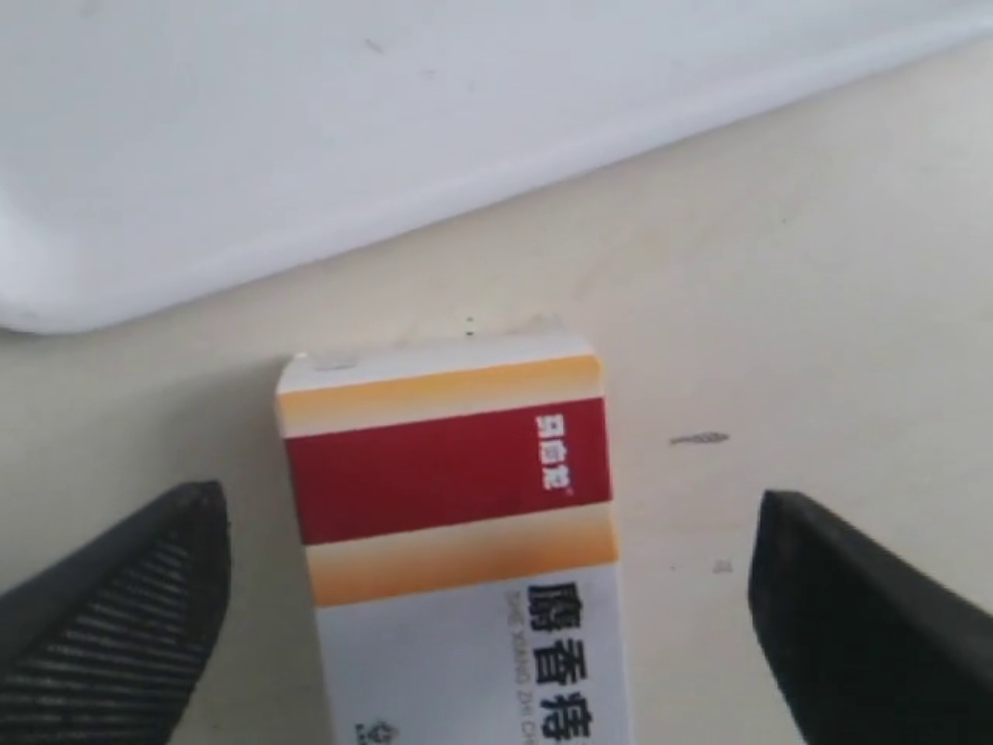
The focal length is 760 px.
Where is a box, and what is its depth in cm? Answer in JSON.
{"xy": [450, 466], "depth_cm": 13.7}
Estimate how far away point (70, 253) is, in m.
0.149
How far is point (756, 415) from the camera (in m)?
0.175
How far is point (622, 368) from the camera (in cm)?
17.0
